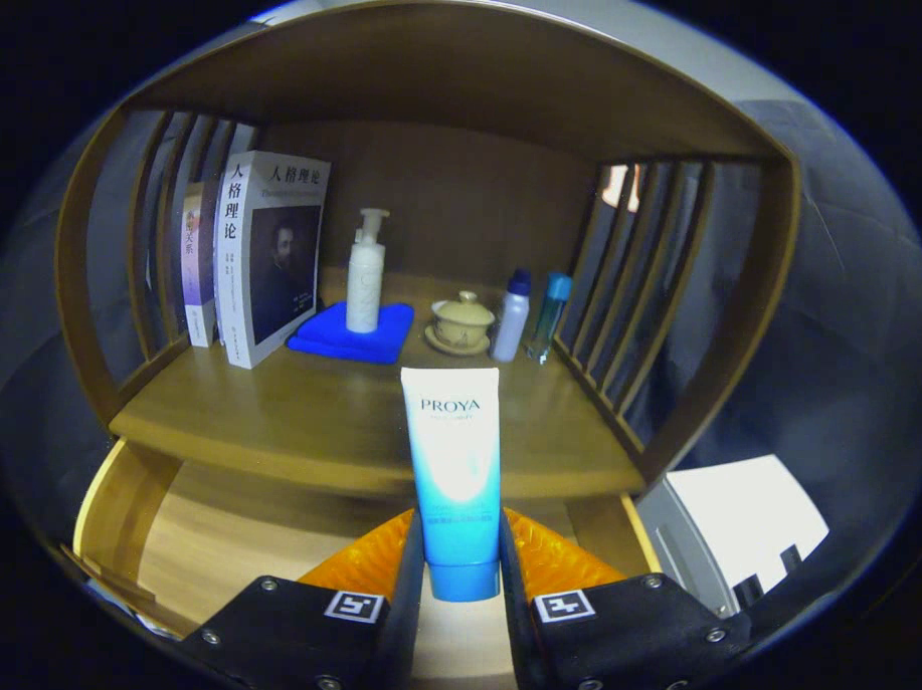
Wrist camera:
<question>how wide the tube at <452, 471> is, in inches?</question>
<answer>1.4in</answer>
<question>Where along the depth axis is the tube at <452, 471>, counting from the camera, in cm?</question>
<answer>12.4cm</answer>
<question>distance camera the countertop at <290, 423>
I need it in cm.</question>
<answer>26.0cm</answer>
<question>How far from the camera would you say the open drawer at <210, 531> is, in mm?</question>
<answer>228mm</answer>
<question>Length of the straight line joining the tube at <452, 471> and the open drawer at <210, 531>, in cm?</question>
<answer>31.2cm</answer>
